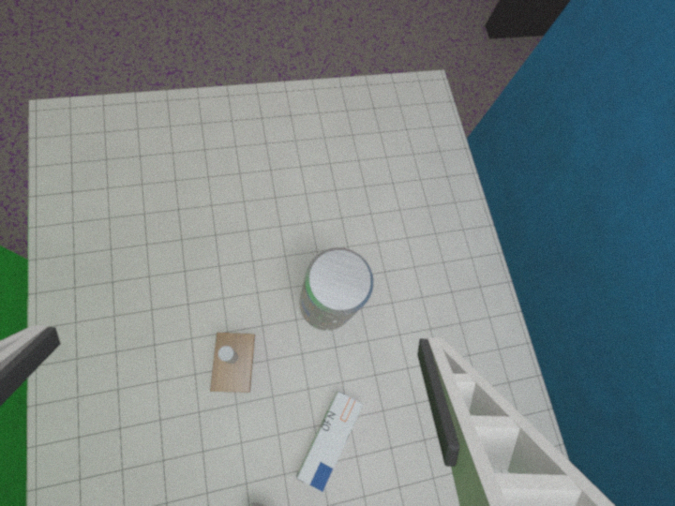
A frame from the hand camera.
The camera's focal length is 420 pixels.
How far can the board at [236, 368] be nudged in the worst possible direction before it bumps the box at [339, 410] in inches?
3.4
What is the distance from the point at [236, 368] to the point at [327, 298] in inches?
5.9
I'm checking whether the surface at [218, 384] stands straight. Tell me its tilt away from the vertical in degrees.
90
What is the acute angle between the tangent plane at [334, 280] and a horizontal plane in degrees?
0
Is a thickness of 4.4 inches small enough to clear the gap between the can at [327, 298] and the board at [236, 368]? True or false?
False
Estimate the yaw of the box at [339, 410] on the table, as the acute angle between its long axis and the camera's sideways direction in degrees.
63
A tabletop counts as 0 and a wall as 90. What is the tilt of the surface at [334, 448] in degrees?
0
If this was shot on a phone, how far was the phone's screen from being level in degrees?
19
